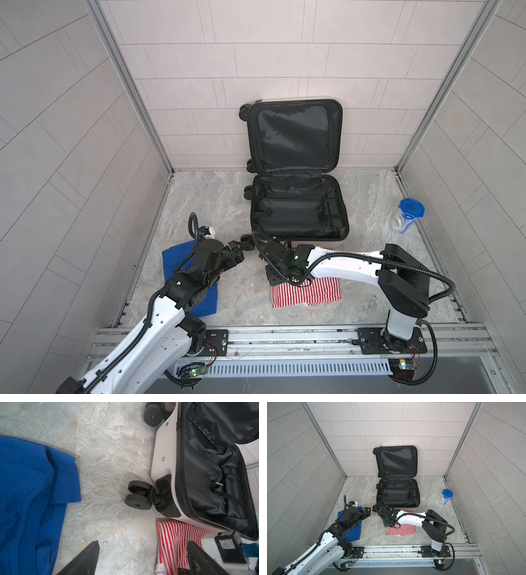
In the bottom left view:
Per the end effector's camera, does it need to go up or down to point at the folded blue cloth at (27,490)? -> up
how far is the folded blue cloth at (27,490) in front of gripper along the direction its pointing
(in inches) Just the number. -> 2.9
For the folded blue cloth at (27,490), what's the left/right correction for the gripper? (in inches) Just the number. Positive means right. -> -6.4
